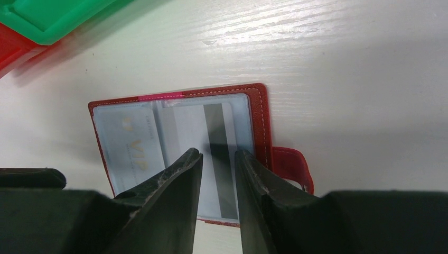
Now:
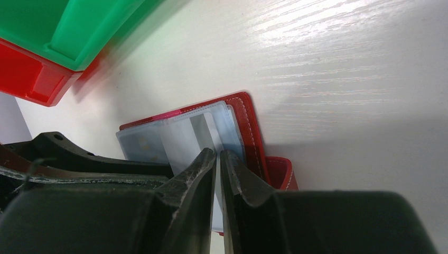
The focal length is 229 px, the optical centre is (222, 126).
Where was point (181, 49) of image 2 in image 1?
[180, 33]
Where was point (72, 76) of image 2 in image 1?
[31, 51]
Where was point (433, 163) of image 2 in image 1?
[406, 142]
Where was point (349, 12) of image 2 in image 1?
[354, 16]
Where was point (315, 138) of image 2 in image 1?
[313, 124]
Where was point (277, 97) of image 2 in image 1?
[280, 86]
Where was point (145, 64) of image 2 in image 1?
[130, 47]
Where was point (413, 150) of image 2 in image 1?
[393, 132]
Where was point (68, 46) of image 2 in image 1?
[40, 13]
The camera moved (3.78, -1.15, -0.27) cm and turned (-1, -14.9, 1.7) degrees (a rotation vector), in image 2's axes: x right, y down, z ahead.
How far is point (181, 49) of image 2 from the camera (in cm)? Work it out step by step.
In image 1: (180, 33)
Lens distortion: small
Without the rotation = (180, 33) rotated by (1, 14.9, -1.7) degrees = (237, 30)
Shift in x = 237 − 181 = 56 px
Pixels from centre = 237 − 222 = 15 px
Depth = (focal length × move right − pixels from centre × move ahead) / shift = (229 × 3.78 − 15 × (-0.27)) / 56 = (865.62 − (-4.05)) / 56 = 869.67 / 56 = 15.5 cm
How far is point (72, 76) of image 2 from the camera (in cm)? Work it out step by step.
In image 1: (31, 51)
Lens distortion: small
Without the rotation = (31, 51) rotated by (1, 14.9, -1.7) degrees = (113, 63)
Shift in x = 113 − 72 = 41 px
Pixels from centre = 113 − 222 = -109 px
Depth = (focal length × move right − pixels from centre × move ahead) / shift = (229 × 3.78 − (-109) × (-0.27)) / 41 = (865.62 − 29.43) / 41 = 836.19 / 41 = 20.4 cm
